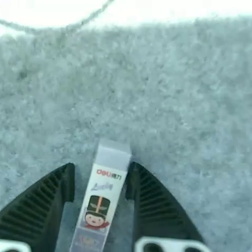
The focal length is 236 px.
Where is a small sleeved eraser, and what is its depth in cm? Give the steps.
Location: (106, 191)
Opposite edges: (85, 194), (117, 203)
Apparent size = sqrt((117 - 85)**2 + (203 - 194)**2) = 33 px
True size ~ 1.5 cm
Depth = focal length * true size / apparent size = 236 * 1.5 / 33 = 10.7 cm
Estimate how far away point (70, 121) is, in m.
0.12
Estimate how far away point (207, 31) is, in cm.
10.9
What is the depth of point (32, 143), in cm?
12.6
